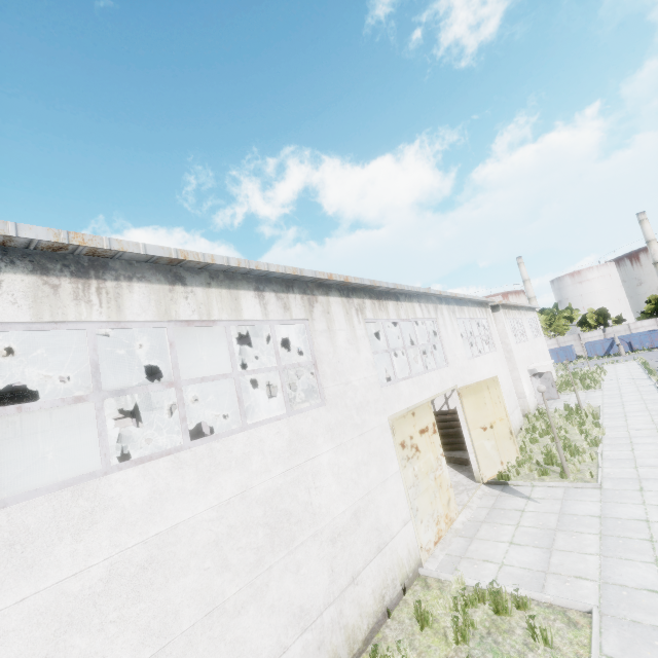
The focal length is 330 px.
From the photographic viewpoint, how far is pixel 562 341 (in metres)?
54.8

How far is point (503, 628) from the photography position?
21.3 ft

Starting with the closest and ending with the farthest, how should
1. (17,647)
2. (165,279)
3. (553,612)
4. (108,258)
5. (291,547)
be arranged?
(17,647), (108,258), (165,279), (291,547), (553,612)

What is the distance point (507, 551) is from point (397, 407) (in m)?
4.63

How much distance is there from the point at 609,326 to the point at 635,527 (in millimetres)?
57789

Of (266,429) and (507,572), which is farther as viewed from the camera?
(507,572)

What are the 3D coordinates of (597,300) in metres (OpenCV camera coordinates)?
(61.08, -6.42, 74.75)

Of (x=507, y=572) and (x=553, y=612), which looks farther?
(x=507, y=572)

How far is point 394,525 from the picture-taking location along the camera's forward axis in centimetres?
841

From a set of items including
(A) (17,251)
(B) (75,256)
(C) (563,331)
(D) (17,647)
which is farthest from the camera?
(C) (563,331)

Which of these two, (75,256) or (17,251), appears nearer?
(17,251)

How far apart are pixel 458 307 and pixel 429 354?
315 inches

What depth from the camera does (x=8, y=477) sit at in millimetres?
14758

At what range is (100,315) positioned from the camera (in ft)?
15.5

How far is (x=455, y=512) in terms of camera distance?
10.9 metres

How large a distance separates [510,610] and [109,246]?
9955 millimetres

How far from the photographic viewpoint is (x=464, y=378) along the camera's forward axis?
1473 centimetres

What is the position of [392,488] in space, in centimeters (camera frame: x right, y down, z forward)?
(168, 425, 875)

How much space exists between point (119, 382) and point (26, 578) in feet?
58.1

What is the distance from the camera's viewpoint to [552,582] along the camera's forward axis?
740 cm

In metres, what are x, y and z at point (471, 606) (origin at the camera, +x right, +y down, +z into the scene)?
(3.10, 6.04, 7.17)

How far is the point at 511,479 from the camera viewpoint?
13164mm

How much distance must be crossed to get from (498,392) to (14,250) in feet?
53.1
